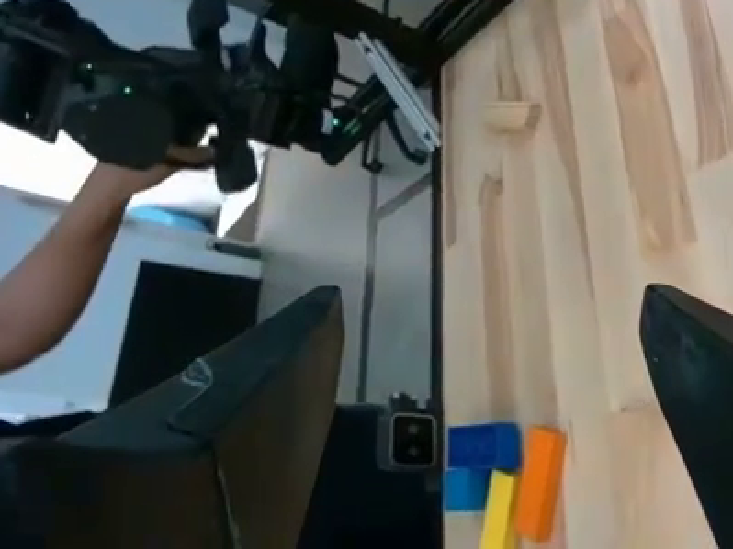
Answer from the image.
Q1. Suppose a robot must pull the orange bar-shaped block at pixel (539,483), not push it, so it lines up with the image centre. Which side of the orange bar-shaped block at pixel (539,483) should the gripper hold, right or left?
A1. left

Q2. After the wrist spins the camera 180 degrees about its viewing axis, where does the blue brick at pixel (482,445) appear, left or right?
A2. left

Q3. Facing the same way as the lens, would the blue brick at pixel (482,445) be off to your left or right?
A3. right

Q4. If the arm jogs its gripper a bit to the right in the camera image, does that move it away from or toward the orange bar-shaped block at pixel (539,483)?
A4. toward

